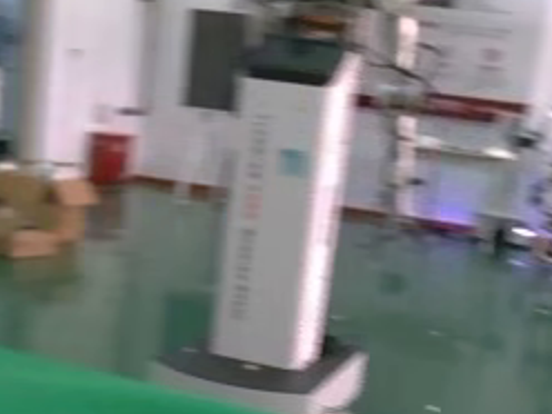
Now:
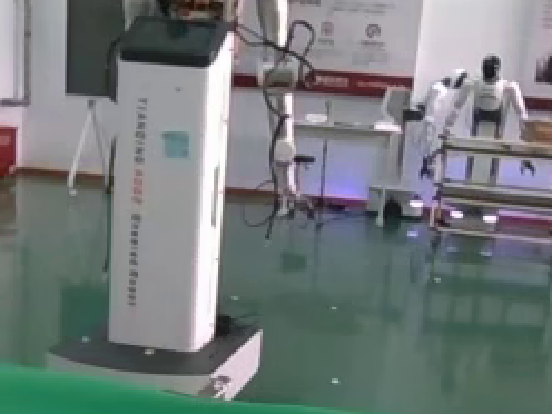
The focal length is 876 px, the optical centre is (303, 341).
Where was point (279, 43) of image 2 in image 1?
[400, 65]
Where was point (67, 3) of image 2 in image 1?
[191, 17]
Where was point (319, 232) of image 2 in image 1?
[423, 255]
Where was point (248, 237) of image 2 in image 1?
[353, 256]
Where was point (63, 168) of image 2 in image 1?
[174, 177]
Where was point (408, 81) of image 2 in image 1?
[524, 107]
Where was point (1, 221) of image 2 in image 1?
[110, 226]
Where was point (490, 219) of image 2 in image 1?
out of view
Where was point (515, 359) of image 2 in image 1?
out of view
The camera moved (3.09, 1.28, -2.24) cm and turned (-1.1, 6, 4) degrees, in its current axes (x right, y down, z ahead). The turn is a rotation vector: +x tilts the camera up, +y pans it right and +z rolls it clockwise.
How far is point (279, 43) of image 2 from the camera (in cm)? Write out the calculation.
Match in image 1: (400, 65)
Lens distortion: small
Without the rotation = (400, 65) rotated by (1.1, -6, -4) degrees = (288, 45)
Shift in x = 288 - 279 = 9 px, too small to triangulate
Depth: about 270.2 cm
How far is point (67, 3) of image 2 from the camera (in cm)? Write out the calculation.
Match in image 1: (191, 17)
Lens distortion: small
Without the rotation = (191, 17) rotated by (1.1, -6, -4) degrees = (71, 3)
Shift in x = 71 - 67 = 4 px, too small to triangulate
Depth: about 661.9 cm
